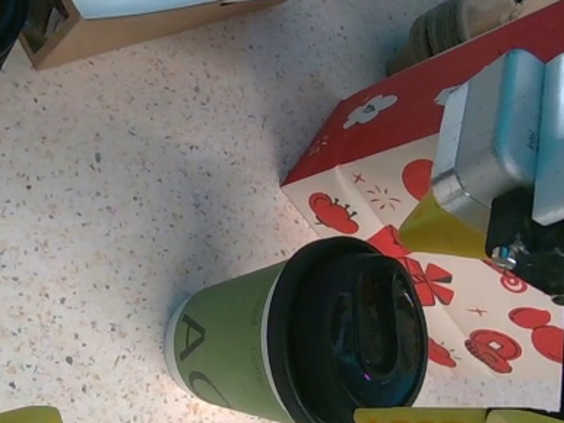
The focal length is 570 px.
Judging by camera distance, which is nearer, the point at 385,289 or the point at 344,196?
the point at 385,289

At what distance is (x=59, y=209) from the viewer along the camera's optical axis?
0.919 feet

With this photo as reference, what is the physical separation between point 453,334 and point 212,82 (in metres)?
0.234

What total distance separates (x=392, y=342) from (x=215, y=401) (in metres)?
0.094

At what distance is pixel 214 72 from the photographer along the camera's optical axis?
368 millimetres

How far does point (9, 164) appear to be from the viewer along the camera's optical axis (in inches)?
10.55

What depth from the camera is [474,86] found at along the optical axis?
151mm

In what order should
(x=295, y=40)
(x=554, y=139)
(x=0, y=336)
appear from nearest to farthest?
(x=554, y=139) → (x=0, y=336) → (x=295, y=40)

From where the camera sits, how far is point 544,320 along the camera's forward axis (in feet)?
1.095

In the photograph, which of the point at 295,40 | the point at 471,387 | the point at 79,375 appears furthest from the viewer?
the point at 471,387

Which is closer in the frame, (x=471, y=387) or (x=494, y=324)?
(x=494, y=324)

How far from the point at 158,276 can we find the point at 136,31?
0.131 meters

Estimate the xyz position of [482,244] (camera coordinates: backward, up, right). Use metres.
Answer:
(-0.235, -0.014, 0.082)

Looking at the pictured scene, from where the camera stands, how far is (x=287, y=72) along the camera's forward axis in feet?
1.362

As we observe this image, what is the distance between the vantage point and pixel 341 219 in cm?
37.7

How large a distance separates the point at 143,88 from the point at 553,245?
26.0cm

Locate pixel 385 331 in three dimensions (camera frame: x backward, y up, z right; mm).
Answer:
(-246, -52, 44)

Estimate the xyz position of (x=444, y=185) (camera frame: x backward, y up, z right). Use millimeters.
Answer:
(-141, 6, 40)

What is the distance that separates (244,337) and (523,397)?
421 mm

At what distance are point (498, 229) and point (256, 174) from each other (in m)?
0.255

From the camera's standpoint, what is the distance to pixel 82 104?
0.300 metres

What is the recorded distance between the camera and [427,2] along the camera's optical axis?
0.580 metres

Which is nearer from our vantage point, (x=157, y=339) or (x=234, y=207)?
(x=157, y=339)
